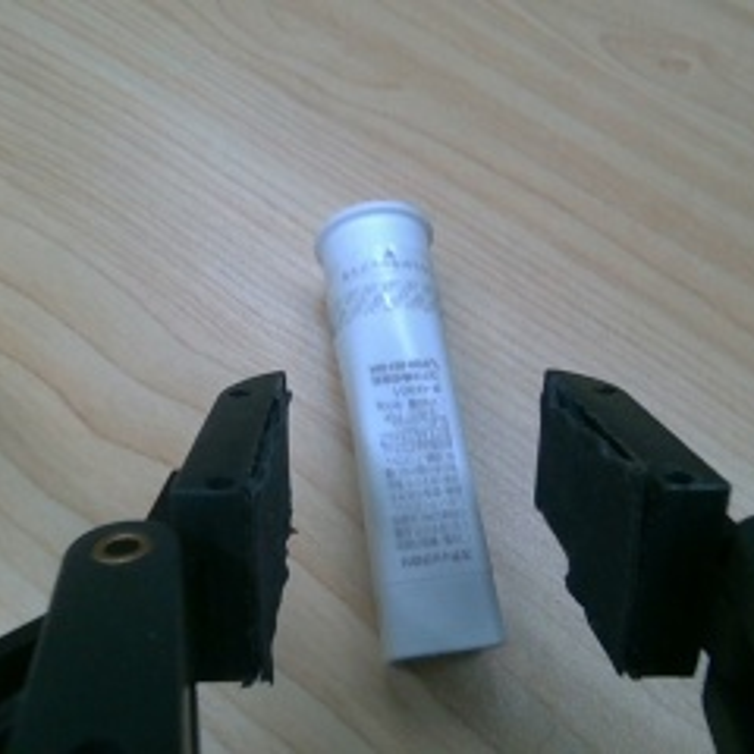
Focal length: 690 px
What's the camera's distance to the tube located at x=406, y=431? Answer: Along the camera's viewing axis, the tube located at x=406, y=431 is 12.4 centimetres out.
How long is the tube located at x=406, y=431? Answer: Judging from the image, the tube located at x=406, y=431 is about 8.8 centimetres long.
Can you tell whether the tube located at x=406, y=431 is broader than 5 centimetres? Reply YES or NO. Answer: NO
